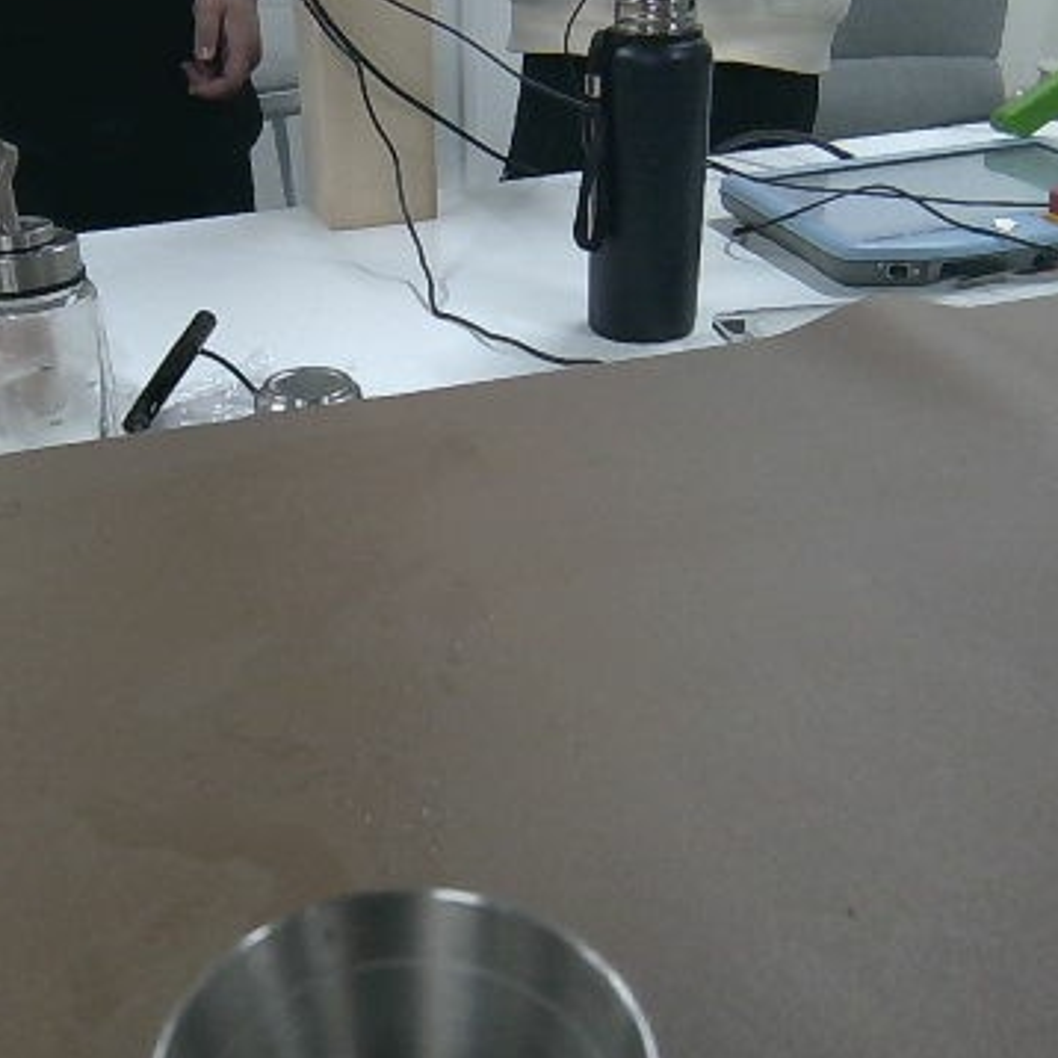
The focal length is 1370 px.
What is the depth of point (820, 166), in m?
1.123
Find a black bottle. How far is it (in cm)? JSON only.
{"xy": [648, 63], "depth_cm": 80.3}
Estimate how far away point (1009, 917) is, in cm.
29.6
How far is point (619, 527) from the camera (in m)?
0.458
